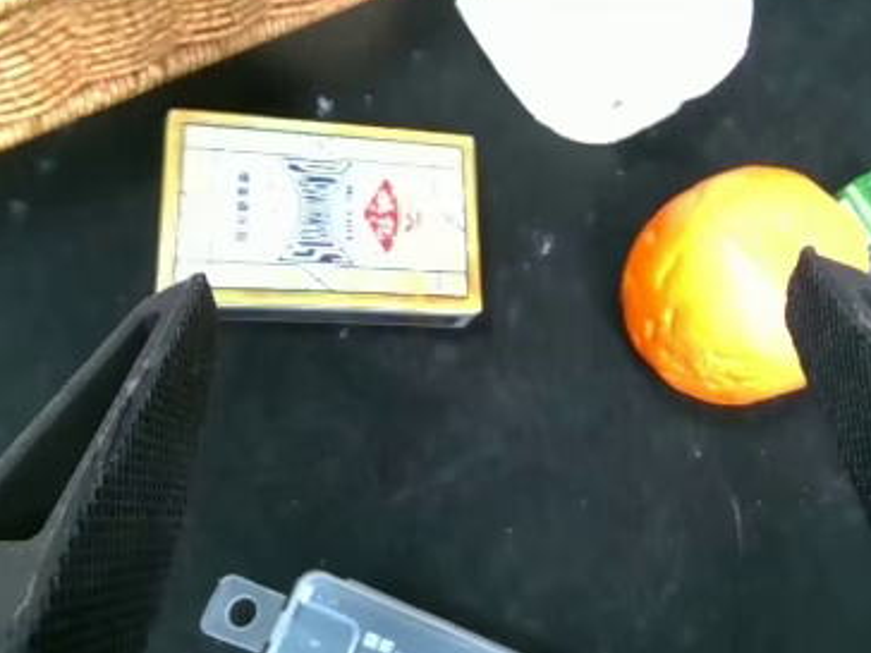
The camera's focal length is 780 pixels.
> Measure the width of the beige box at (x=321, y=216) from the image.
roughly 6 cm
> Say the depth of the beige box at (x=321, y=216).
roughly 24 cm
> How long is the beige box at (x=321, y=216), as best you can tell?
roughly 10 cm
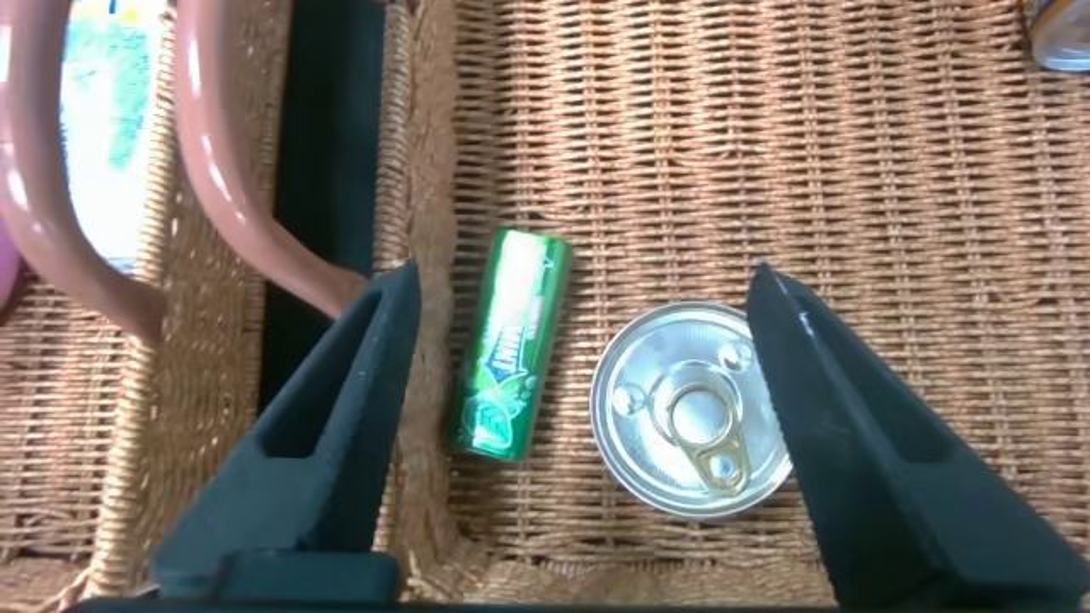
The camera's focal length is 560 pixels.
> Measure the width of the gum at (x=508, y=346) from the image.
roughly 3 cm
> Say the depth of the gum at (x=508, y=346).
roughly 20 cm
> How long is the gum at (x=508, y=346), as best you can tell?
roughly 8 cm
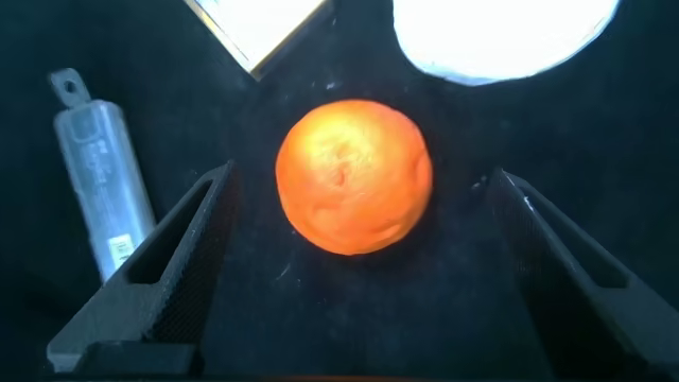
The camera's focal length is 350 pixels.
> Measure the width of the orange at (x=355, y=176) from the image.
roughly 7 cm
> Say the depth of the table at (x=446, y=317).
roughly 20 cm
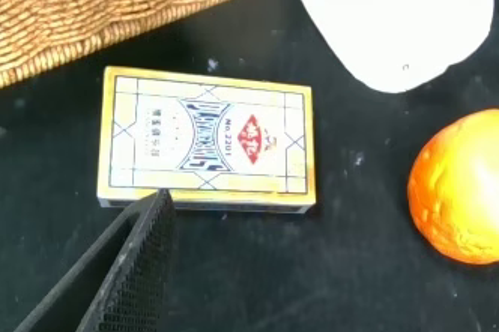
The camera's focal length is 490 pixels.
> Say the depth of the beige box at (x=208, y=138).
roughly 22 cm
